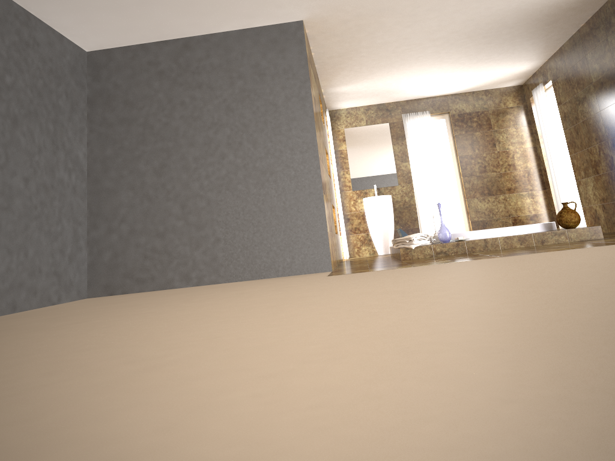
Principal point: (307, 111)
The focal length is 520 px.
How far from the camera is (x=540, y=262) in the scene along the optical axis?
300 cm

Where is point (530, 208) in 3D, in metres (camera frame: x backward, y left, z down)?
(-8.31, -3.57, 1.56)

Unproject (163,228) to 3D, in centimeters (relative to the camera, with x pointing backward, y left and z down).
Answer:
(-498, 138, 113)

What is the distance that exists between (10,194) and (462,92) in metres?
6.98

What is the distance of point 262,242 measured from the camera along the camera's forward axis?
4.85m

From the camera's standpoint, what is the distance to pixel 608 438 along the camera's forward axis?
54 cm

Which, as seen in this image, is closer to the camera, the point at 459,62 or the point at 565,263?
the point at 565,263

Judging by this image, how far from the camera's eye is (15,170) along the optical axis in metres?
4.11

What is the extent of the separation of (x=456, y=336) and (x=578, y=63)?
6.41 m

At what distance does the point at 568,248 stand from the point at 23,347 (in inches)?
148

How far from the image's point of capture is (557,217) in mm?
5418

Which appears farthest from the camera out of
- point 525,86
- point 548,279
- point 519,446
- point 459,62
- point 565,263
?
point 525,86

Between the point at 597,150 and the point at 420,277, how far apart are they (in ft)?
15.2

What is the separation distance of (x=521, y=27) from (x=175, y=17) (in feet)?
13.3

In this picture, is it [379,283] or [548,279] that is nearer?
[548,279]

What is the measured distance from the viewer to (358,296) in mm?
2275

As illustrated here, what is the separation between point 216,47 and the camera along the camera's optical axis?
17.7ft

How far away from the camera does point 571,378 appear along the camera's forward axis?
2.49ft

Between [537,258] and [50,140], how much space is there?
406 centimetres

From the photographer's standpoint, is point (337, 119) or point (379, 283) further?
point (337, 119)

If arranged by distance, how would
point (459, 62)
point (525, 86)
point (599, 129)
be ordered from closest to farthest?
point (599, 129) < point (459, 62) < point (525, 86)

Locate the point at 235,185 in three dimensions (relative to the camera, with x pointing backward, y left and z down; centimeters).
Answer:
(-501, 69, 72)

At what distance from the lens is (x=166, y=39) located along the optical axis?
5.45m
